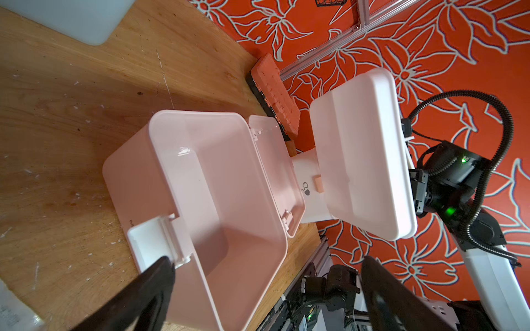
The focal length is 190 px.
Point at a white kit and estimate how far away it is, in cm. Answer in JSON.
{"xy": [308, 183], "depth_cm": 58.5}
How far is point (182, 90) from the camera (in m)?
0.37
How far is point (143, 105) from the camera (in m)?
0.29
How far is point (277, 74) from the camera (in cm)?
68.4
